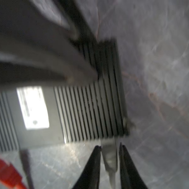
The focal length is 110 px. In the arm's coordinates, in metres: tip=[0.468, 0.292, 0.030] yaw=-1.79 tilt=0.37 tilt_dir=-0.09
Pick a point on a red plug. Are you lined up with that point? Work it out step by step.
Red plug: at (4, 170)
Going straight down, the gripper lands at: (108, 151)
Error right in the image ≈ -0.100 m
Error up in the image ≈ -0.020 m
Image right, in the arm's axes = (cos(yaw), sin(yaw)) = (cos(-1.79), sin(-1.79)) = (-0.217, -0.976)
Image up, in the arm's axes = (-sin(yaw), cos(yaw)) = (0.976, -0.217)
Move = error right * image right + error up * image up = -0.100 * (-0.217, -0.976) + (-0.020) * (0.976, -0.217) = (0.002, 0.102) m
New position = tip + move = (0.468, 0.292) + (0.002, 0.102) = (0.470, 0.394) m
Distance to move = sqrt(0.002^2 + 0.102^2) = 0.102 m
Lined up (within 0.02 m)? 0.102 >= 0.02, so no
